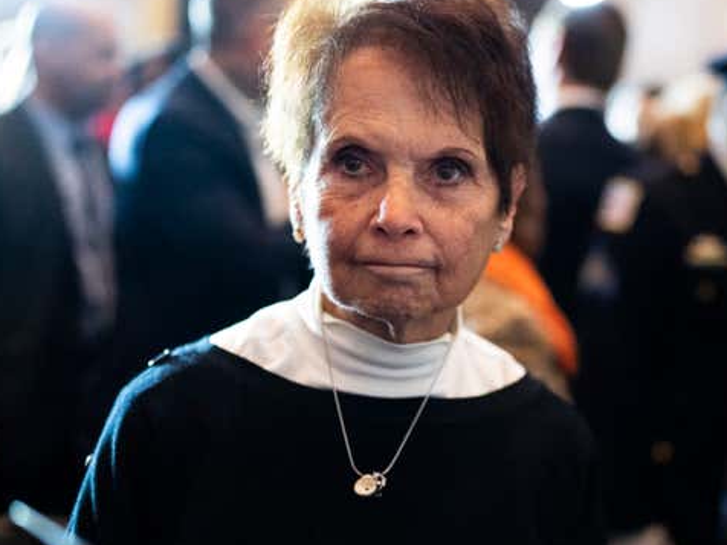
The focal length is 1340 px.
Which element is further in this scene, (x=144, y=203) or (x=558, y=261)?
(x=558, y=261)

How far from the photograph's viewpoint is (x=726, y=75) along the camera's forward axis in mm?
4446

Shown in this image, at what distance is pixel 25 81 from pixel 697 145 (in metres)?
2.50

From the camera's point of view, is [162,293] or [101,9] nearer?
[162,293]

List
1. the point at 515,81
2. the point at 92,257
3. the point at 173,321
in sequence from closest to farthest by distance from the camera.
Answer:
1. the point at 515,81
2. the point at 173,321
3. the point at 92,257

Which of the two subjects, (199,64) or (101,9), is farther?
(101,9)

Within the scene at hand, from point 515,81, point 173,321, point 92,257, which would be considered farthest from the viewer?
point 92,257

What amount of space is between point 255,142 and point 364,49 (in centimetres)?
185

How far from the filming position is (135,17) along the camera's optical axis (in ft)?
33.3

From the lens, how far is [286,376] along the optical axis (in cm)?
167

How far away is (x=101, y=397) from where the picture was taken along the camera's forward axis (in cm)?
343

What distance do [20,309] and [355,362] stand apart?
2.25 m

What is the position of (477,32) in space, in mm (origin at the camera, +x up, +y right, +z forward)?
(291, 138, 1627)

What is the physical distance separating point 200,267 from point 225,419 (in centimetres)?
162

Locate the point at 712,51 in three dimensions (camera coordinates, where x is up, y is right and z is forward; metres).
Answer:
(1.72, 2.70, 10.35)

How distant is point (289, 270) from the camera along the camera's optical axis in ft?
10.1

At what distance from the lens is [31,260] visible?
3.79m

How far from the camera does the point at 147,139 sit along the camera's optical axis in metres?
3.36

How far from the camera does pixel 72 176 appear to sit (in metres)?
4.05

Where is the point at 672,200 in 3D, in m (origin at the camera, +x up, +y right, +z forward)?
(0.24, 1.03, 4.44)

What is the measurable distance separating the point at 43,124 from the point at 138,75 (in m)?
3.02

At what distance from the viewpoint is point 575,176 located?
4.19 meters

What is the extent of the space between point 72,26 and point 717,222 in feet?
7.13
